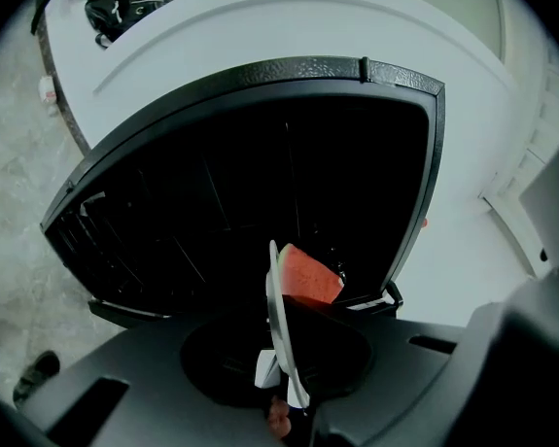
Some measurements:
Input: Please compute the straight-line distance between the surface at x=393, y=300 and the surface at x=167, y=129.
(A) 44.2 centimetres (B) 81.3 centimetres (C) 24.0 centimetres (D) 149.5 centimetres
Output: (A) 44.2 centimetres
Input: How far would I have to move to get from the surface at x=191, y=120 to the surface at x=219, y=103 in a straight line?
(A) 3.0 centimetres (B) 4.4 centimetres
Output: (A) 3.0 centimetres
Input: From the viewpoint of this shot, is the surface at x=173, y=120 under 5 centimetres away?
(A) Yes (B) No
Output: (B) No
